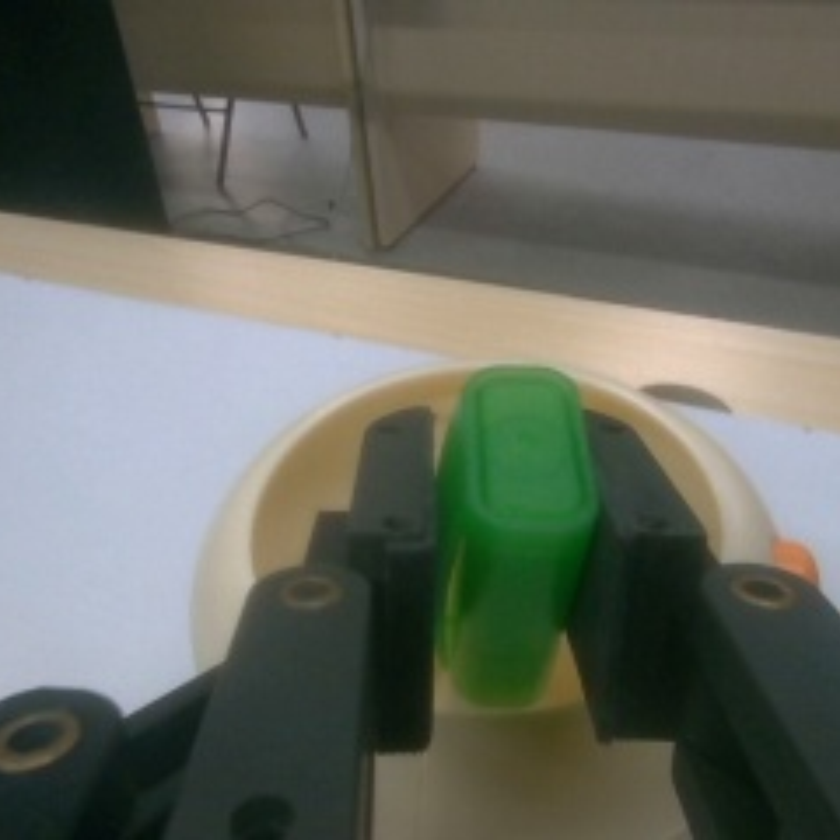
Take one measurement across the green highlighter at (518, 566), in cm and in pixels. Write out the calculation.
Actual span ≈ 4.3 cm
Edge pixels: (518, 369), (518, 705)
Span in pixels = 705 - 369 = 336 px
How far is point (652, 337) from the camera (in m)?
0.359
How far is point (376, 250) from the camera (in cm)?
176.5
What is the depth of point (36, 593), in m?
0.249
